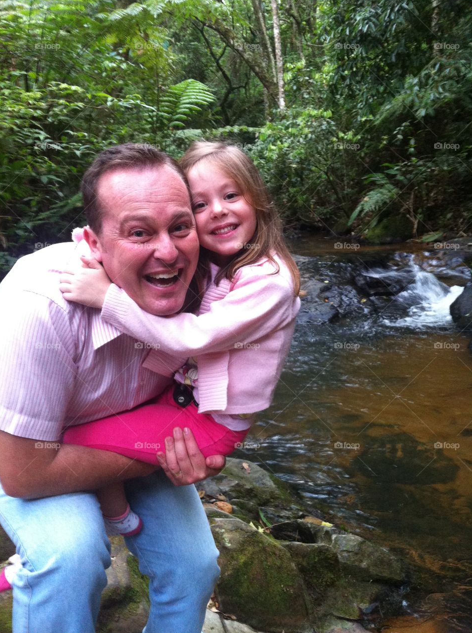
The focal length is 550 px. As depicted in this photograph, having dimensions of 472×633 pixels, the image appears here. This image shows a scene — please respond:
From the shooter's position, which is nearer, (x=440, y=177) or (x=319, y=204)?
(x=440, y=177)

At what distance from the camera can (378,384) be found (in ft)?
15.7

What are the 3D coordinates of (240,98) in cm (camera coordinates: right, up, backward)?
(15, 670, -1692)

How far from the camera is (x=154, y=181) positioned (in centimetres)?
145

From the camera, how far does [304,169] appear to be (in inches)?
409

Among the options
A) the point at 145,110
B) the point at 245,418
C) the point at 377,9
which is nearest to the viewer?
the point at 245,418

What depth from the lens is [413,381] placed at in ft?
15.7

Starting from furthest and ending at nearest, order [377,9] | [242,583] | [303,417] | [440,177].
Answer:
1. [440,177]
2. [377,9]
3. [303,417]
4. [242,583]

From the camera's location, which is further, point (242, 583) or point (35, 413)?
point (242, 583)

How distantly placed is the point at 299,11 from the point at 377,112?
918cm

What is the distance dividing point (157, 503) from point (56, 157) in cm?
319

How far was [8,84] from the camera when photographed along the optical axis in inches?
158

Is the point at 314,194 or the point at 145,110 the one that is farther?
the point at 314,194

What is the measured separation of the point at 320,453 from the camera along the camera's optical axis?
3748mm

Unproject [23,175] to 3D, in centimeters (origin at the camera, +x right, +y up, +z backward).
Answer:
(-147, 97, -379)

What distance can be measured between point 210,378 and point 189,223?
0.44 metres

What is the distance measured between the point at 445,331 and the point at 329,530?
3.88m

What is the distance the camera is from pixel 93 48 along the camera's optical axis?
4.98 m

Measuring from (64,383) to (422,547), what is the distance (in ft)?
7.58

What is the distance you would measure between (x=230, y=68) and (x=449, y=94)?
1084 cm

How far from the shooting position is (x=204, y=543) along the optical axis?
4.98 ft

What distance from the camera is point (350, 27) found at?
6.89 metres

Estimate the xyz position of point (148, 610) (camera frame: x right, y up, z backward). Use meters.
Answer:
(-0.30, -1.01, -1.89)
